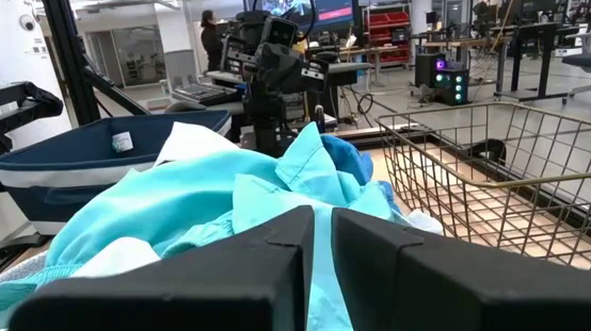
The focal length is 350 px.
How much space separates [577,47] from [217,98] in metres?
5.352

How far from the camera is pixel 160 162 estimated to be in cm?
41.4

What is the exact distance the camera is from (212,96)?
3.819 ft

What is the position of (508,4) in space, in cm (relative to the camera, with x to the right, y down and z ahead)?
(264.9, -200.7, 427.8)

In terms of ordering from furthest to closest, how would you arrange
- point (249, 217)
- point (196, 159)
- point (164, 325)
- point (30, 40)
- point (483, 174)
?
point (30, 40)
point (483, 174)
point (196, 159)
point (249, 217)
point (164, 325)

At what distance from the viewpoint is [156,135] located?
2.322 feet

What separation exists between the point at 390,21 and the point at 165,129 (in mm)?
5082

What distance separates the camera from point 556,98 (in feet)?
13.761

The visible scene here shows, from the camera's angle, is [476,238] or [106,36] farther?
[106,36]

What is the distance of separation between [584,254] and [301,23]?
1.048 m

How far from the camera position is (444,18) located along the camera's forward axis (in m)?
4.941

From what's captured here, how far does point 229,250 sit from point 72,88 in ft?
2.524

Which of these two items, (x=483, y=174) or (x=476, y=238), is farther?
(x=483, y=174)

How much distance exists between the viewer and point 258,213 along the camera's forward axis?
239mm

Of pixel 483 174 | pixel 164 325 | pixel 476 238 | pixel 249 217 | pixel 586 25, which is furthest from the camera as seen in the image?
pixel 586 25

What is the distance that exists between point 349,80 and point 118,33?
463.3 centimetres

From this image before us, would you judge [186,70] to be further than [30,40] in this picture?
Yes

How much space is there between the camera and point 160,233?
0.829ft

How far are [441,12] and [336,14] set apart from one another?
4.742 metres

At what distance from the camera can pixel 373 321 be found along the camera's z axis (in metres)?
0.080

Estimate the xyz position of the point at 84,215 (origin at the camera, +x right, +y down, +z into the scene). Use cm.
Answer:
(-15.8, 3.8, 25.4)

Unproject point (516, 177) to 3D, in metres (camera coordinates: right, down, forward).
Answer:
(0.346, 0.018, 0.541)

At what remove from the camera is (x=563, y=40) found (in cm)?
454.0
